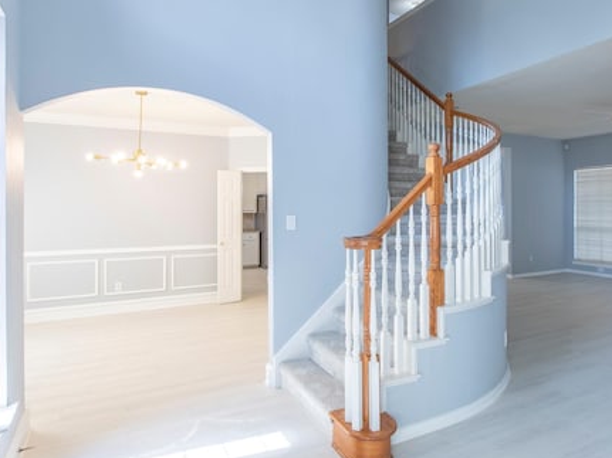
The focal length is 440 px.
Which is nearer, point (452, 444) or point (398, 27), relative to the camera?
point (452, 444)

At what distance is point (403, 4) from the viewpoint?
25.3ft

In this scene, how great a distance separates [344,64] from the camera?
12.3 feet

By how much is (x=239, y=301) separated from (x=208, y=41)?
4.35 metres

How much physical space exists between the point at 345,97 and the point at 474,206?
4.94ft

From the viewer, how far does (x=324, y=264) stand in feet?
12.2

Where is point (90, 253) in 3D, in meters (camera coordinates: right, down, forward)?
(-2.85, 0.31, 6.14)

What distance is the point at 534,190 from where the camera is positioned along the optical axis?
822 centimetres

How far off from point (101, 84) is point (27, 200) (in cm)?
356

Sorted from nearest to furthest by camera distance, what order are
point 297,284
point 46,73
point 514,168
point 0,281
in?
point 0,281
point 46,73
point 297,284
point 514,168

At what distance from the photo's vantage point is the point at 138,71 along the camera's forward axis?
313 cm

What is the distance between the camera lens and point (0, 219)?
245 cm

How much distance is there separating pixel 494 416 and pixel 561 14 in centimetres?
358

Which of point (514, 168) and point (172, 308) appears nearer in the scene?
point (172, 308)

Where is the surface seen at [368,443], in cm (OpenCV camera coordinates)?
(34, 112, 232)

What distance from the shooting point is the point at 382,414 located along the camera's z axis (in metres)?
2.53

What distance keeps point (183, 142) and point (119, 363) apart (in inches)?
135

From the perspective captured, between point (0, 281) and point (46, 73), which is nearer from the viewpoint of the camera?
point (0, 281)

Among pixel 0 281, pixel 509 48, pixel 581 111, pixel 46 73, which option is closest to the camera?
pixel 0 281

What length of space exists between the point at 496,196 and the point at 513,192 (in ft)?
17.7

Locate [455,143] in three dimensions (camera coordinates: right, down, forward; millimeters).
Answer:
(1664, -949, 4674)

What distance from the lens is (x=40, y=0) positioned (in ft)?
9.48

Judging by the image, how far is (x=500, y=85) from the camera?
482 centimetres
